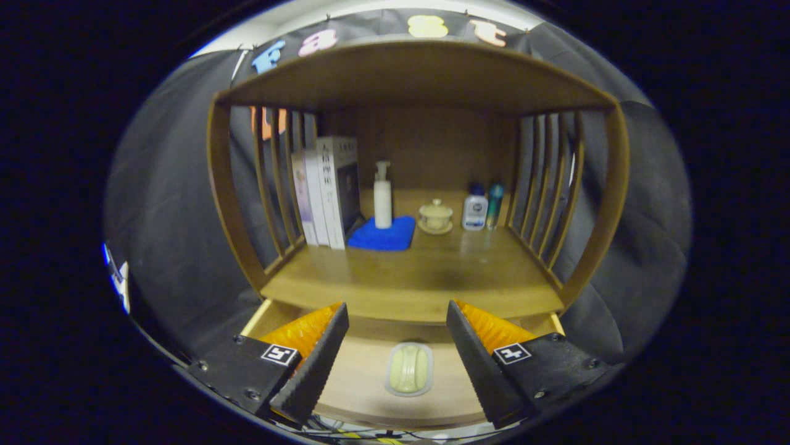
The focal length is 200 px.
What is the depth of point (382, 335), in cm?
33.0
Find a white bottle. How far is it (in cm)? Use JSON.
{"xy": [382, 187], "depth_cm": 47.9}
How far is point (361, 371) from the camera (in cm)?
24.5
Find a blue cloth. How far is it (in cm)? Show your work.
Position in the image: (371, 238)
Edges: (352, 233), (412, 233)
Span in the image = 412 - 352 = 60 px
Actual span ≈ 14.1 cm
Depth = focal length * actual span / span in the image = 200 * 14.1 / 60 = 47.0 cm
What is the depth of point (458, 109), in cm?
39.6
